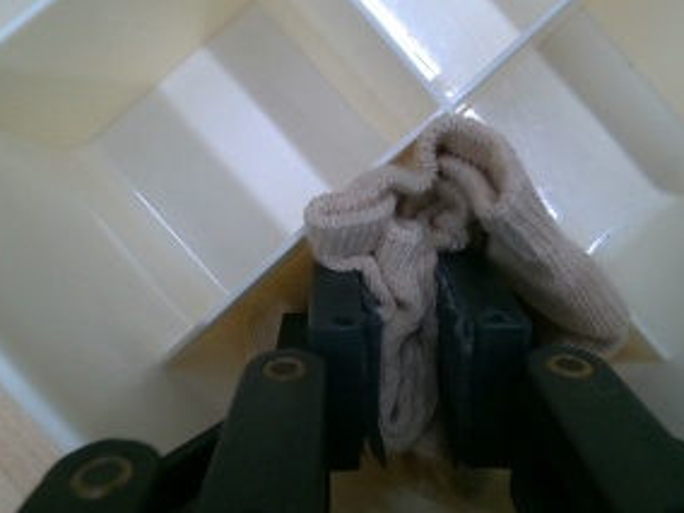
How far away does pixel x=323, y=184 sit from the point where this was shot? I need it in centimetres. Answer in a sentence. Pixel x=323, y=184 lies at roughly 13.2cm from the camera.
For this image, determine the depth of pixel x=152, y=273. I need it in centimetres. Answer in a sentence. The camera is separated from pixel x=152, y=273 by 12.5cm.
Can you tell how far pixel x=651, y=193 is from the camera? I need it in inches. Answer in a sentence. Pixel x=651, y=193 has a depth from the camera of 5.3in.
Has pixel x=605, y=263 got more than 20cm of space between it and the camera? No.
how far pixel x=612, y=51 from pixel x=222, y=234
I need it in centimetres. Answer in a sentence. Taking depth into account, pixel x=612, y=51 and pixel x=222, y=234 are 11.1cm apart.
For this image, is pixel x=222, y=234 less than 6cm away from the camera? No.
